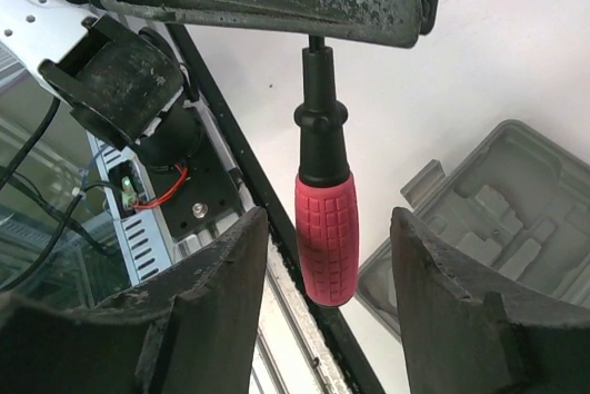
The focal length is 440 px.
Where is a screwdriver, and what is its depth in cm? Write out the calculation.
Location: (326, 198)
Edges: (299, 171), (351, 171)
Apparent size = 351 - 299 = 52 px
Real size ≈ 1.6 cm
Distance from the camera = focal length · real size / apparent size = 440 · 1.6 / 52 = 13.5 cm
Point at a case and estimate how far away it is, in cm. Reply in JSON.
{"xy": [523, 207], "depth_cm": 34.9}
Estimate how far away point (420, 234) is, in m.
0.114
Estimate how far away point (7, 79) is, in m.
0.563
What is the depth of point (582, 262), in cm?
31.0
